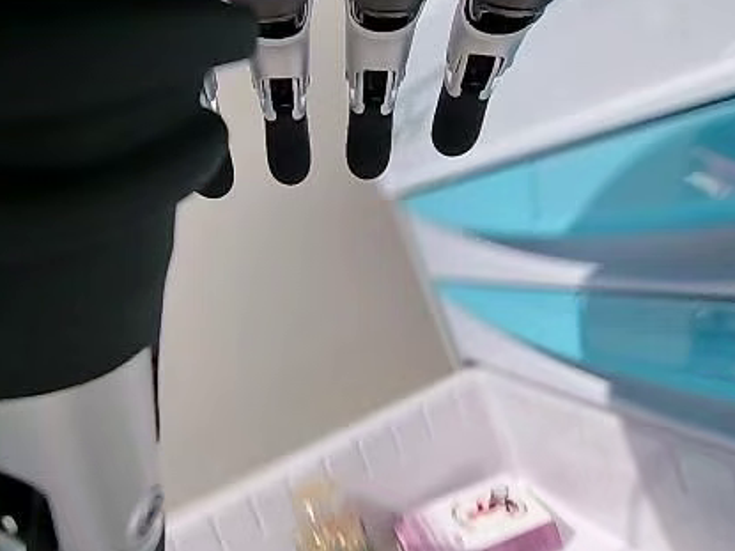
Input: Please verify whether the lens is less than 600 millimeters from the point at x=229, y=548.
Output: yep
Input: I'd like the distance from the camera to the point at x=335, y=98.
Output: about 692 millimeters
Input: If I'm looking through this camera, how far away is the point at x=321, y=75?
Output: about 683 millimeters
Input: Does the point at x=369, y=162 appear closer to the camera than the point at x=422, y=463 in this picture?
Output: yep
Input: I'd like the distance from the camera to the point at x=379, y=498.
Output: about 428 millimeters
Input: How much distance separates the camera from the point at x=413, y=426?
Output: about 442 millimeters
